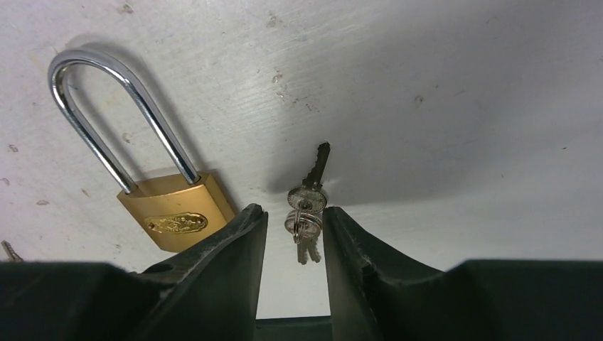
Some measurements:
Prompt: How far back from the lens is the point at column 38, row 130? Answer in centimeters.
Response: Estimated at 16.0 centimeters.

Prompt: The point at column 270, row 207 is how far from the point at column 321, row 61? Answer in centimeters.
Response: Somewhere around 8.4 centimeters.

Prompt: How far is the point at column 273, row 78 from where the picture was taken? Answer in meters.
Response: Roughly 0.120 meters from the viewpoint.

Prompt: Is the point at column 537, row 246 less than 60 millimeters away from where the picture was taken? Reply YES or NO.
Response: NO

